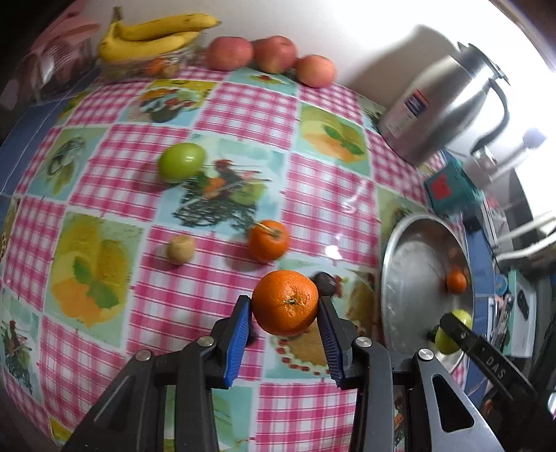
Seen from behind a backlit sign showing this photo, does the orange near (284, 300) appear to the right or left of the green apple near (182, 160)?
Answer:
left
A rope from the camera is just long enough to reach the orange near (284, 300). Would it reach the green apple too?
Answer:
no
A robot ignoring depth compares the image sizes of the green apple and the orange near (284, 300). Would it overestimate or underestimate the true size of the green apple relative to the orange near (284, 300)?
Answer:
underestimate
For a viewer looking at a mirror reflection of this photo, which item sits on the right-hand side, the green apple or the orange near (284, 300)?
Answer:
the green apple
In standard image coordinates, where y grows downward, which of the green apple or the orange near (284, 300) has the larger y value?
Answer:
the orange
